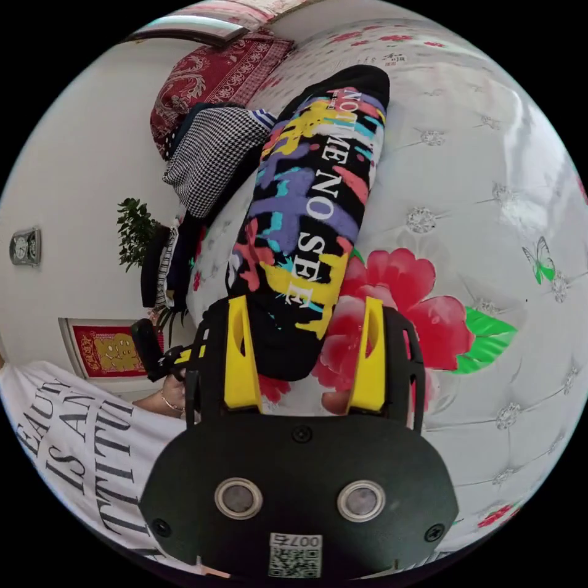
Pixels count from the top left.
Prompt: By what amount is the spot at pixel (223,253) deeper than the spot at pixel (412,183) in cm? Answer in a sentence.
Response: The depth of the spot at pixel (223,253) minus the depth of the spot at pixel (412,183) comes out to 27.7 centimeters.

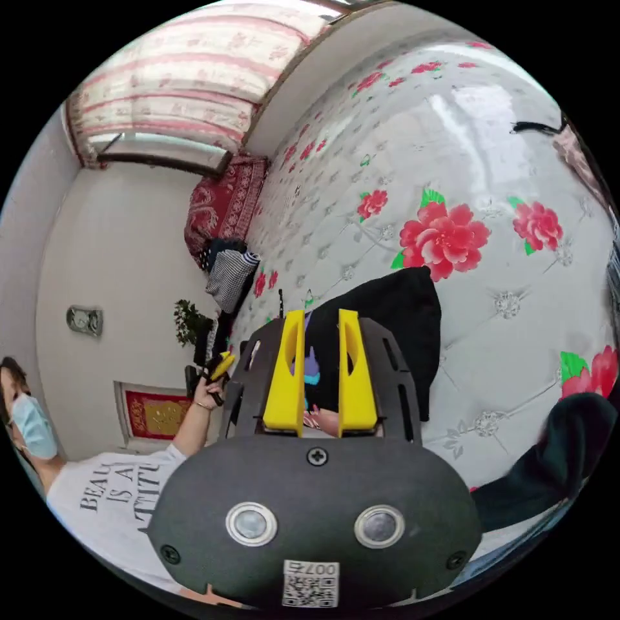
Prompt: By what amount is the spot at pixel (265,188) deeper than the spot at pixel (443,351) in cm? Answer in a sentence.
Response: The depth of the spot at pixel (265,188) minus the depth of the spot at pixel (443,351) comes out to 97.9 centimeters.

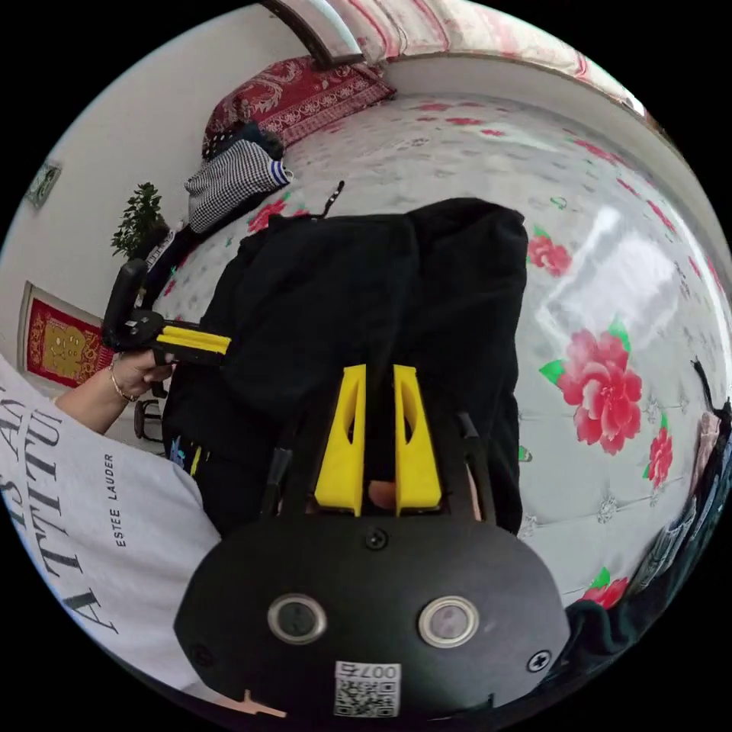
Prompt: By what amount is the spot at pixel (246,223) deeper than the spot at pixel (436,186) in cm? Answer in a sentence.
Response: The depth of the spot at pixel (246,223) minus the depth of the spot at pixel (436,186) comes out to 17.6 centimeters.

